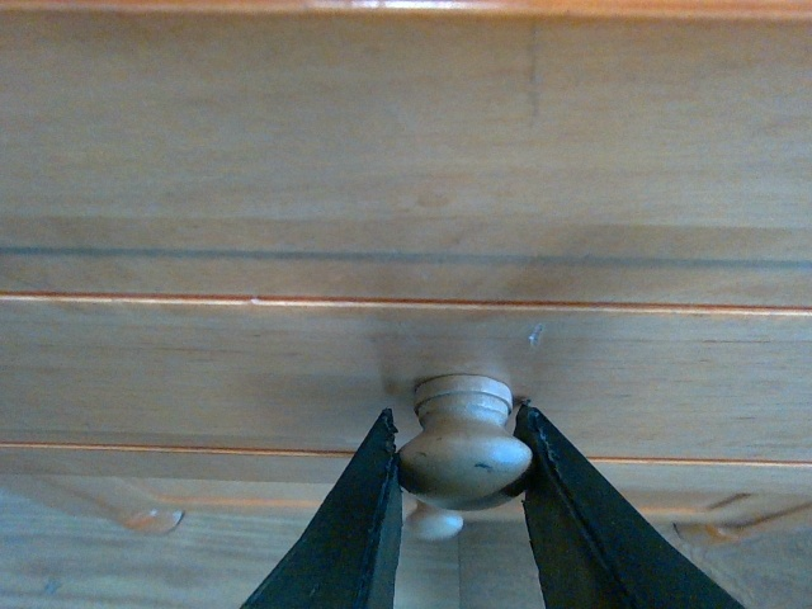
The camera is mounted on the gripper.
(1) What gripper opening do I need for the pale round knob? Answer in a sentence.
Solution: The real width of the pale round knob is roughly 1.8 cm.
